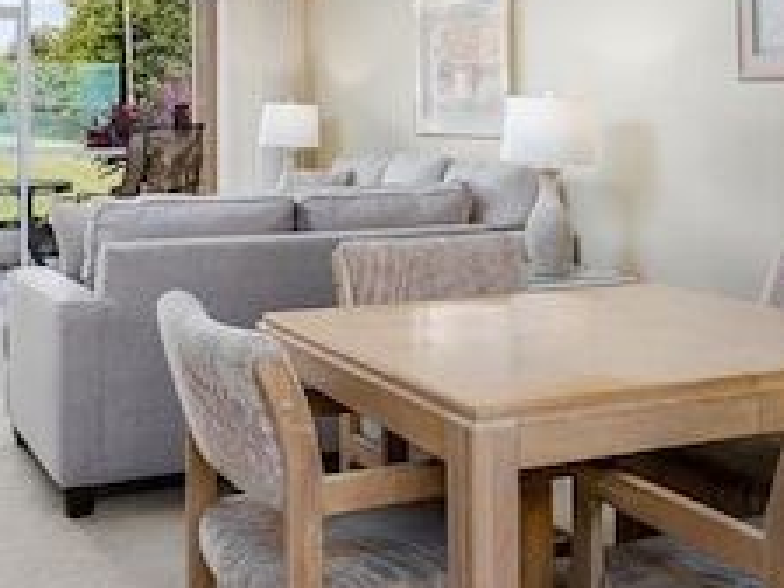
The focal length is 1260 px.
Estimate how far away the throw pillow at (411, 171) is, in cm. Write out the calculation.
Endpoints: (382, 169), (448, 169)
Actual span ≈ 33.6 cm
Span in the image = 448 − 382 = 66 px
Depth = focal length × actual span / span in the image = 1260 × 33.6 / 66 = 641.5 cm
